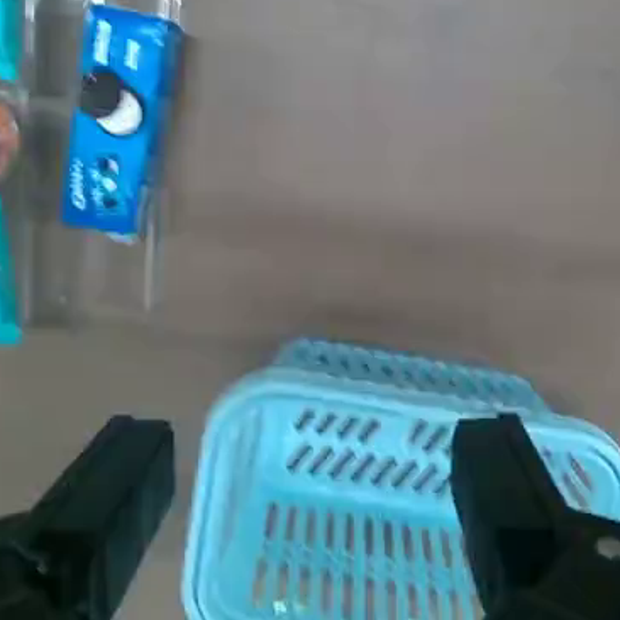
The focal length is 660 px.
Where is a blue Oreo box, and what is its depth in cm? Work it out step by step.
Pixel: (129, 55)
Edge pixels: (98, 229), (137, 12)
Span in the image = sqrt((137 - 98)^2 + (229 - 12)^2) = 220 px
True span ≈ 17.4 cm
Distance = focal length * true span / span in the image = 660 * 17.4 / 220 = 52.2 cm
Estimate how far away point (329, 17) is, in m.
0.582
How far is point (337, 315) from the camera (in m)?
0.633
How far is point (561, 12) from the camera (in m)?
0.583
